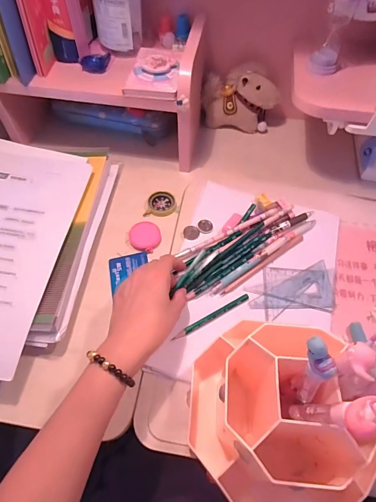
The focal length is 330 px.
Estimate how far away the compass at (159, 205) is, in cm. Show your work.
Opposite edges: (146, 204), (177, 204)
True size across the line of sight ≈ 4.8 cm
Apparent size = 177 − 146 = 31 px
Distance = focal length × true size ÷ apparent size = 330 × 4.8 ÷ 31 = 51.1 cm
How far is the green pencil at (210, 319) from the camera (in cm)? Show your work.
Opposite edges: (171, 340), (248, 296)
True size across the line of sight ≈ 11.1 cm
Apparent size = √((248 − 171)² + (340 − 296)²) = 89 px
Distance = focal length × true size ÷ apparent size = 330 × 11.1 ÷ 89 = 41.2 cm
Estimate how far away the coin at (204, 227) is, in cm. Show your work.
Opposite edges: (197, 226), (213, 226)
True size across the line of sight ≈ 2.3 cm
Apparent size = 213 − 197 = 16 px
Distance = focal length × true size ÷ apparent size = 330 × 2.3 ÷ 16 = 47.4 cm
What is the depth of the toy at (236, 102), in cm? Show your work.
Opposite edges: (201, 98), (279, 98)
True size across the line of sight ≈ 14.0 cm
Apparent size = 279 − 201 = 78 px
Distance = focal length × true size ÷ apparent size = 330 × 14.0 ÷ 78 = 59.2 cm
